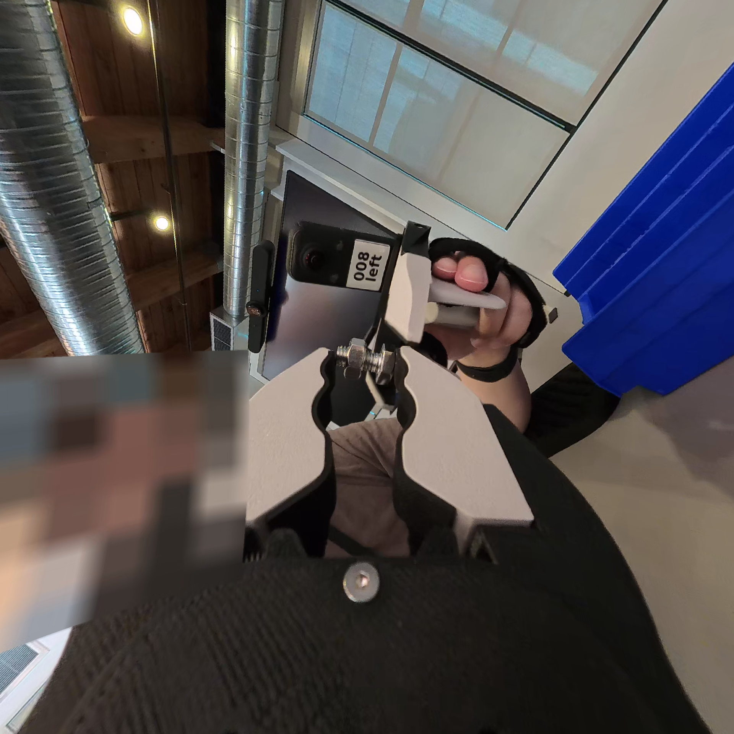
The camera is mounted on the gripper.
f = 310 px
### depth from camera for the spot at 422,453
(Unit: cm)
In this image, the depth of the spot at 422,453 is roughly 7.8 centimeters.

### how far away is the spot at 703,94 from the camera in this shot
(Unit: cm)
The spot at 703,94 lies at roughly 173.0 centimeters from the camera.

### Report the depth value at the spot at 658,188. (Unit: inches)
Along the camera's viewing axis, the spot at 658,188 is 13.4 inches out.

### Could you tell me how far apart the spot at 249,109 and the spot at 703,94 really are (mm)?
In the real scene, the spot at 249,109 and the spot at 703,94 are separated by 2752 millimeters, point to point.

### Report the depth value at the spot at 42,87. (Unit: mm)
The spot at 42,87 has a depth from the camera of 1239 millimeters.

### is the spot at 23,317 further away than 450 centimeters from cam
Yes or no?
No

